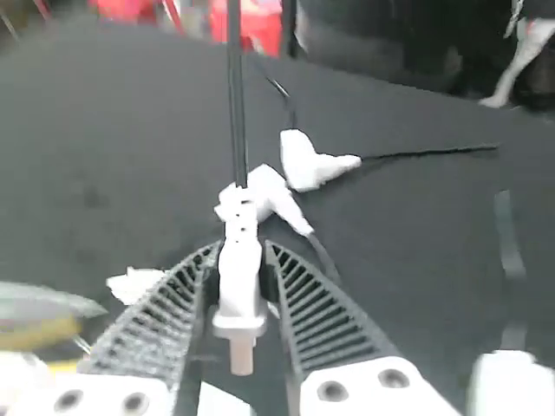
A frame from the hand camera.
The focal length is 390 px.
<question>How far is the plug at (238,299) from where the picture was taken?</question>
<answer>I'd say 11.7 centimetres.</answer>
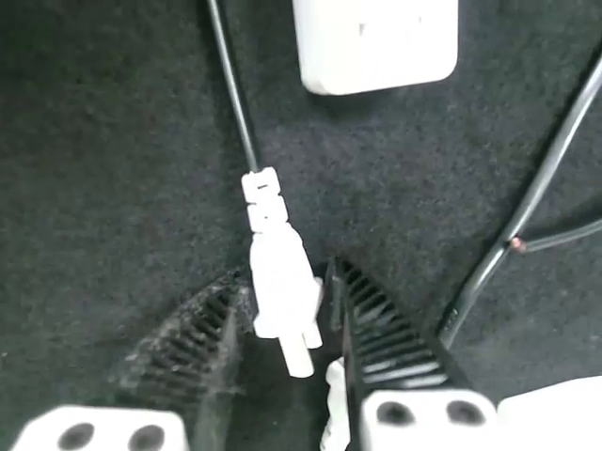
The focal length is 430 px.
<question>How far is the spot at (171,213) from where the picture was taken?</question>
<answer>I'd say 10.8 centimetres.</answer>
